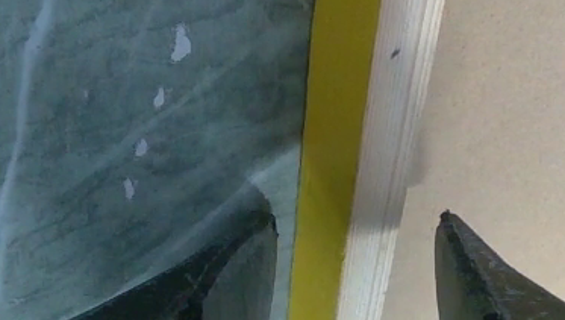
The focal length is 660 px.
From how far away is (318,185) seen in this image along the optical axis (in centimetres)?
14.8

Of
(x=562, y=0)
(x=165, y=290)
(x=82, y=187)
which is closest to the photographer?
(x=165, y=290)

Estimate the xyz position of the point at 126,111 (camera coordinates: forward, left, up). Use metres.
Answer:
(0.121, 0.027, 0.009)

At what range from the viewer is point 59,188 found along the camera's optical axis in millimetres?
123

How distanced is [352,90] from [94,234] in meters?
0.057

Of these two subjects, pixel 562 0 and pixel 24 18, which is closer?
pixel 24 18

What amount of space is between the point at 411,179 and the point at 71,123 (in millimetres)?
83

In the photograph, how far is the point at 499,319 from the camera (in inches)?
3.25

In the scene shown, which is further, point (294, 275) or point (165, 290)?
point (294, 275)

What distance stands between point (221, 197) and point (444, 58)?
0.058m

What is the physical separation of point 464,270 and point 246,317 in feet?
0.147

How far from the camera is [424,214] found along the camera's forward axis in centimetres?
17.4

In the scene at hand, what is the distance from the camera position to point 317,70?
134mm

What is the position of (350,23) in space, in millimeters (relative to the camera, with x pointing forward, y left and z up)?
(122, -13, 26)

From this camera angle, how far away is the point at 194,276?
10.5cm

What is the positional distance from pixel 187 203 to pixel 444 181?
0.230ft

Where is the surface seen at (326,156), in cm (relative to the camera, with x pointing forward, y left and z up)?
(14.2, -1.0, 0.1)

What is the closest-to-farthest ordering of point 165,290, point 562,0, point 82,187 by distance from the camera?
point 165,290 < point 82,187 < point 562,0

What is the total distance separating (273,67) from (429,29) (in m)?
0.032

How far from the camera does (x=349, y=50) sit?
0.125 meters

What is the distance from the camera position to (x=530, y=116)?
175 millimetres

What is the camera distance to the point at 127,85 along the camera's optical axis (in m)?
0.118

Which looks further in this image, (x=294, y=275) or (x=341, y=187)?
(x=294, y=275)
